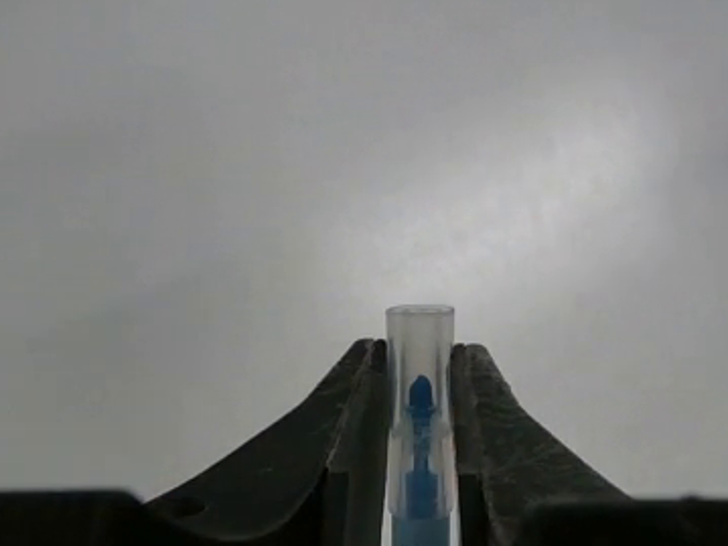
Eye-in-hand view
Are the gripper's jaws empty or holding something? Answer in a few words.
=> Holding something
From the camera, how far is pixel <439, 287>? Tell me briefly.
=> About 291 mm.
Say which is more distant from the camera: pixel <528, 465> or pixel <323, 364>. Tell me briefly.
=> Pixel <323, 364> sits farther back.
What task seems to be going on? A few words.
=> Holding a capped marker or pen
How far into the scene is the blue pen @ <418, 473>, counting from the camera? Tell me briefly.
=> 152 mm.
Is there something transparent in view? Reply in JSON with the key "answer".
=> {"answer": "yes"}
